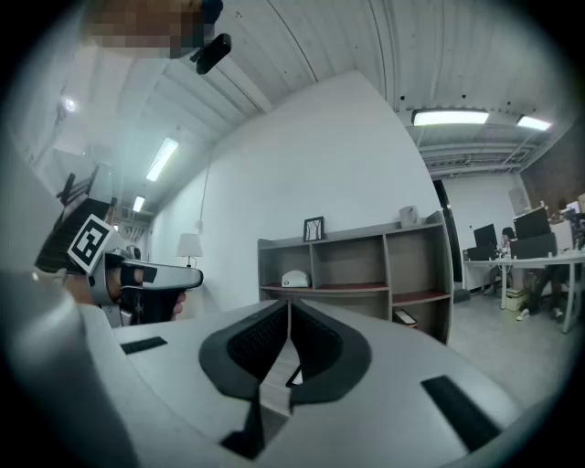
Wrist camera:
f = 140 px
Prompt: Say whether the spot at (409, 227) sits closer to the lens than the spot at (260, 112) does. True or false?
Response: True

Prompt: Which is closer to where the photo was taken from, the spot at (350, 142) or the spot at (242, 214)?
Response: The spot at (350, 142)

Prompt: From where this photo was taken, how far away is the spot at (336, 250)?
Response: 682 millimetres

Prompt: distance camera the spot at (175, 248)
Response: 1784 millimetres

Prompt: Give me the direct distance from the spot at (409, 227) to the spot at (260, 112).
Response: 1872 millimetres

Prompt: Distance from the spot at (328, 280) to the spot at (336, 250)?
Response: 156 millimetres

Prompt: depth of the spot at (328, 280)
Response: 674 millimetres

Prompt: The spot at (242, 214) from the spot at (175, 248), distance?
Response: 1657 millimetres

